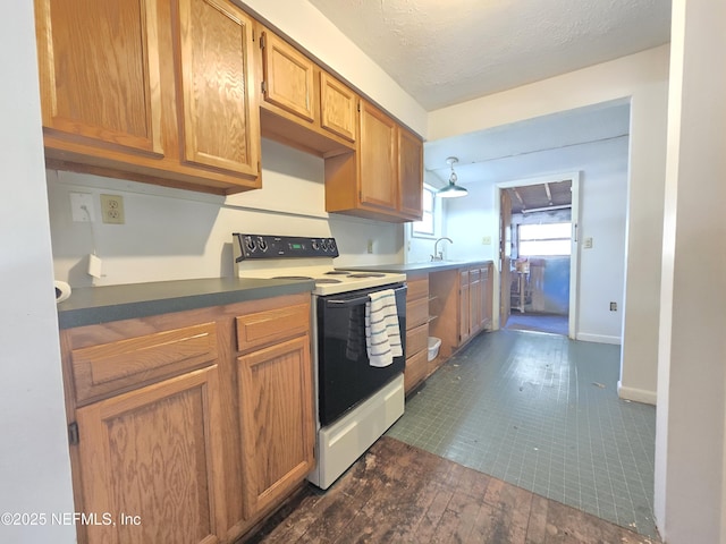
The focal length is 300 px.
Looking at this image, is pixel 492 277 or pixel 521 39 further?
pixel 492 277

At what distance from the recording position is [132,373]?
0.74 m

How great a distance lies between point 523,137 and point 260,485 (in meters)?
3.32

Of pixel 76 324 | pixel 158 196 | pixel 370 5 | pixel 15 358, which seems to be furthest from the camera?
pixel 370 5

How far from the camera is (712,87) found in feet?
3.12

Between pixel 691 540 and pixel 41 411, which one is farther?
pixel 691 540

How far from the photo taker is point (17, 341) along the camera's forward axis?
41 cm

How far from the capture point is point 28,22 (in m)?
0.43

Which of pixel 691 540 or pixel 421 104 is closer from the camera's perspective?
pixel 691 540

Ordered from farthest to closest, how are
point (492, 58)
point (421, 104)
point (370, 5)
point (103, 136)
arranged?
point (421, 104) → point (492, 58) → point (370, 5) → point (103, 136)

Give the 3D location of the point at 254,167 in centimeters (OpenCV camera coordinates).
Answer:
(-48, -47, 131)

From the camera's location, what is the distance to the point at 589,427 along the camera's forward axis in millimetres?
1707

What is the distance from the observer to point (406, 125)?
2387 millimetres

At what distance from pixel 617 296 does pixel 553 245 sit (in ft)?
8.56

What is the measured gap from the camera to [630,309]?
205 centimetres

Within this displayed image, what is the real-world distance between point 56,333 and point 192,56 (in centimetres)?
112

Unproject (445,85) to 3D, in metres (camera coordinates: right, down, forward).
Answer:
(0.63, -1.43, 2.26)

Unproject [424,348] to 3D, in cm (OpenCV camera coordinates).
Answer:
(46, 57, 221)

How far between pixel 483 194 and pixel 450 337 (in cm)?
221

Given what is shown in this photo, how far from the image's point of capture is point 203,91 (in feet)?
3.73

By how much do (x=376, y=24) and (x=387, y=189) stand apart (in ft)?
3.17

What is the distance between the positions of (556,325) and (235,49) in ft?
15.4

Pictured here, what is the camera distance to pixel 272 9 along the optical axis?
135 centimetres
